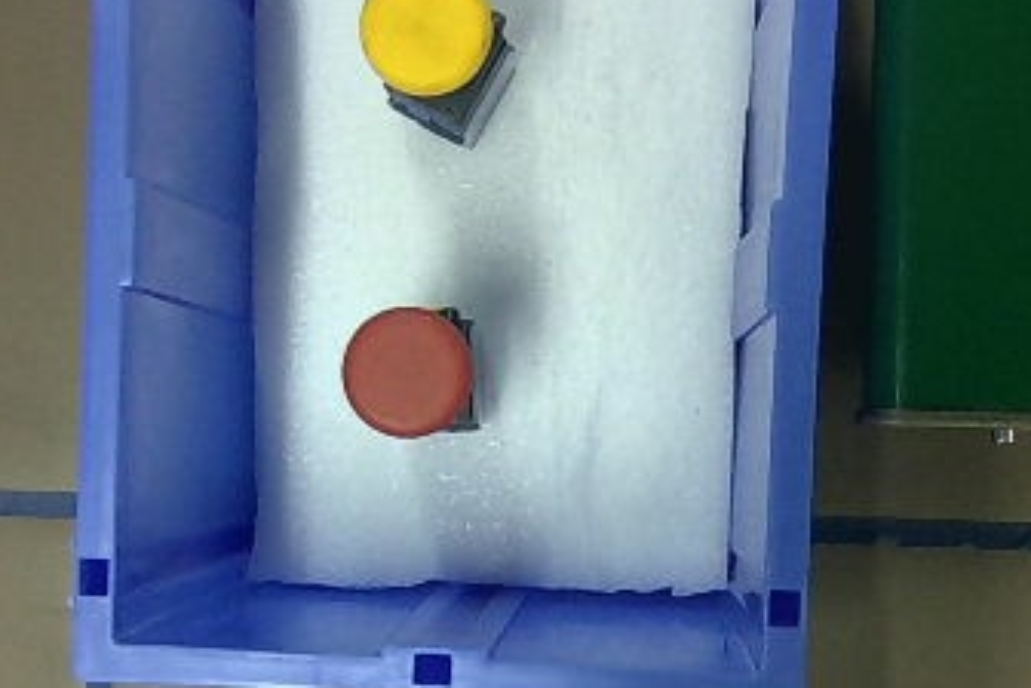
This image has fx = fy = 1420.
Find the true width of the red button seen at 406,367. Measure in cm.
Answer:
3.7 cm.
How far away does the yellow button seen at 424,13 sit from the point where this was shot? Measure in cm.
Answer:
41.4 cm.
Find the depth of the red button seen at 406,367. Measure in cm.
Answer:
41.6 cm.
